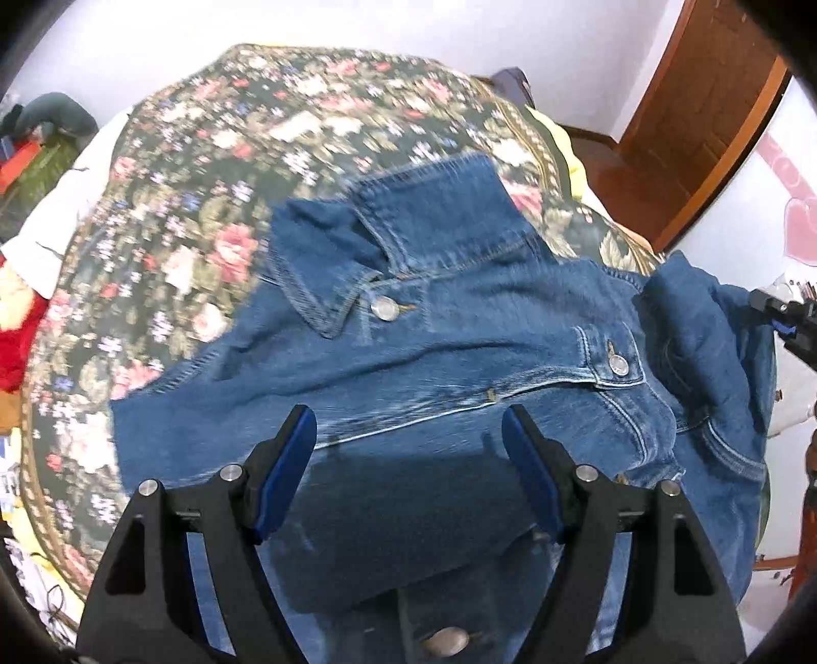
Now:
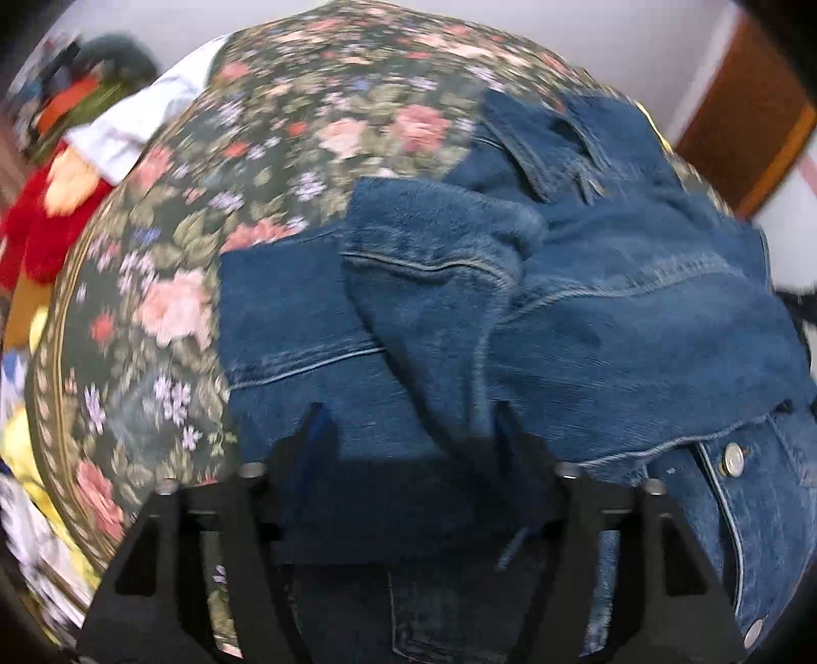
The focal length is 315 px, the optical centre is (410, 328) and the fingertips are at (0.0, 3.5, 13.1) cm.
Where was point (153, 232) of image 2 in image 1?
[67, 381]
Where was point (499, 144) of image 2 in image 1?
[275, 281]
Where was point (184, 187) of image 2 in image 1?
[82, 332]
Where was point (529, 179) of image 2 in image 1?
[306, 320]
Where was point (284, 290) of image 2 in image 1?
[150, 433]
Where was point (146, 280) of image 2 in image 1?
[70, 424]
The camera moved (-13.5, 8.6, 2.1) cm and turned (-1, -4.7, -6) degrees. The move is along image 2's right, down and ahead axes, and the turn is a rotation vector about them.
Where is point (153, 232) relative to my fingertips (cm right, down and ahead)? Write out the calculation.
Match in image 1: (67, 381)
Lens distortion: too large to triangulate
Estimated depth ≈ 17.0 cm
Right of the camera ≈ -19.4 cm
Down from the camera ≈ -7.3 cm
From the fingertips = (right, down, depth) − fingertips = (-19.4, -7.3, 17.0) − (0.0, 3.5, 13.1) = (-19.4, -10.8, 3.9) cm
Would closing now pinch that exact spot? no
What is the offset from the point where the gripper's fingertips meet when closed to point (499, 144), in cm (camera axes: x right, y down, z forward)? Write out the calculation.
Match in image 1: (275, 281)
Lens distortion: too large to triangulate
Estimated depth ≈ 19.0 cm
Right of the camera ≈ 6.3 cm
Down from the camera ≈ -13.1 cm
From the fingertips = (right, down, depth) − fingertips = (6.3, -13.1, 19.0) − (0.0, 3.5, 13.1) = (6.3, -16.6, 5.9) cm
Would closing now pinch that exact spot? no
